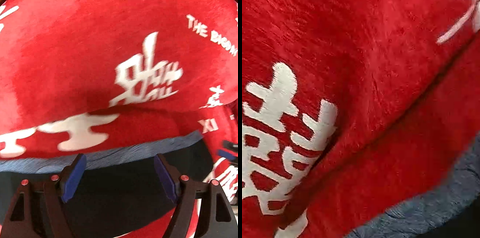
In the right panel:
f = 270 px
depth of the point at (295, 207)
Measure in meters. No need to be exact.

I'd estimate 0.37m.

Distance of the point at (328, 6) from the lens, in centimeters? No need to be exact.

22cm or so.

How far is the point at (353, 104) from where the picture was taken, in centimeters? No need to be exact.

28cm or so.

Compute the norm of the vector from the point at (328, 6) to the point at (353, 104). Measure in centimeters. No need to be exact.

I get 10cm.

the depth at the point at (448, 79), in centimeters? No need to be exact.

26cm or so.

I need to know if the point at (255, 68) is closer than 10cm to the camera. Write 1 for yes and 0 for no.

0

